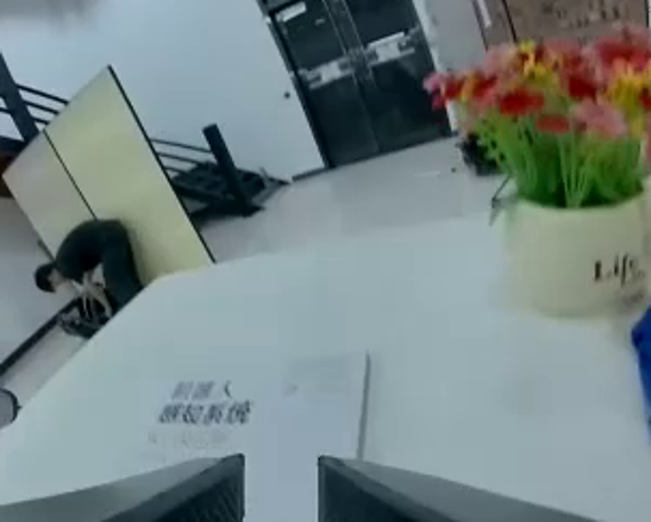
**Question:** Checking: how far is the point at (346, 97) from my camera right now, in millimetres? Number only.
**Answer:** 4674

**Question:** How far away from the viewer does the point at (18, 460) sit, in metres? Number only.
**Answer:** 0.225

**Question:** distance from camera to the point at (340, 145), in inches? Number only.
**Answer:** 197.6

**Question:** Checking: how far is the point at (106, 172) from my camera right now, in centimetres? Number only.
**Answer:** 212.3

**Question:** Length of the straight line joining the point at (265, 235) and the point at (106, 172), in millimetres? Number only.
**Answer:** 1663

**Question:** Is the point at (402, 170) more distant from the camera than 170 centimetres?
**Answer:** Yep.

